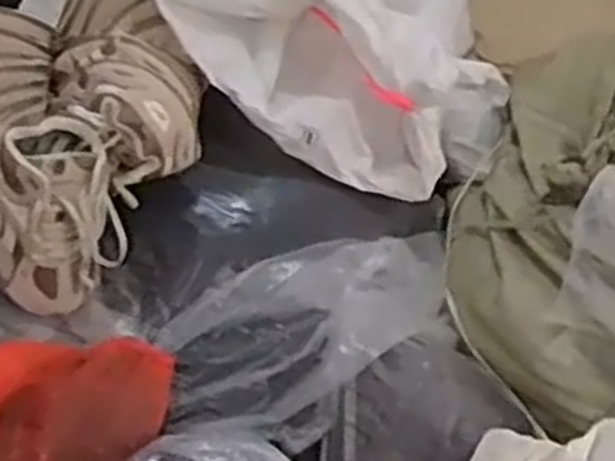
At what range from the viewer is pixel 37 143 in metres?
1.04

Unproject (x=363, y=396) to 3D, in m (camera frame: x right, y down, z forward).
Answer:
(0.059, 0.175, 1.017)

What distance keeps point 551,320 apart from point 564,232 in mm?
117

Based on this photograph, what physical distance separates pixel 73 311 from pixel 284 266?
0.820ft

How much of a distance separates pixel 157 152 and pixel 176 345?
0.737 ft

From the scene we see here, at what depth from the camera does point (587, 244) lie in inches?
43.41

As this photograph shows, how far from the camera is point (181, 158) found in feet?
3.59

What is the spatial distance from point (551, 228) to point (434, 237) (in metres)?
0.16

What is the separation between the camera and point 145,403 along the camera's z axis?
1.04 metres

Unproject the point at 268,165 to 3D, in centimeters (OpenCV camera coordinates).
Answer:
(-4.9, -8.1, 117.9)

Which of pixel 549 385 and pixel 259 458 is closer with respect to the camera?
pixel 259 458

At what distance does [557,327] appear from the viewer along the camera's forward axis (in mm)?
1097

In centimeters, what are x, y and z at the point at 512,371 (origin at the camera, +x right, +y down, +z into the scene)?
(24.0, 16.5, 112.2)

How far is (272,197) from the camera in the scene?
1.19 m

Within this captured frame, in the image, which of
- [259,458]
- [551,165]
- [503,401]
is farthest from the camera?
[551,165]

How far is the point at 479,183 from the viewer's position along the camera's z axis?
1.27m

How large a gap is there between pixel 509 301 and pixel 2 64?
685 millimetres

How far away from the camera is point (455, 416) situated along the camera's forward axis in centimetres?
102.4

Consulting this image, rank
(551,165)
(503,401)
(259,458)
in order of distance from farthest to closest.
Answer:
(551,165) > (503,401) > (259,458)

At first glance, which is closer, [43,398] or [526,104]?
[43,398]

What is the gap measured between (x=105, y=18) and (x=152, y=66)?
6.82 inches

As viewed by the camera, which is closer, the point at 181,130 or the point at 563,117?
the point at 181,130

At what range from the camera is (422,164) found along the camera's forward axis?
127.0cm
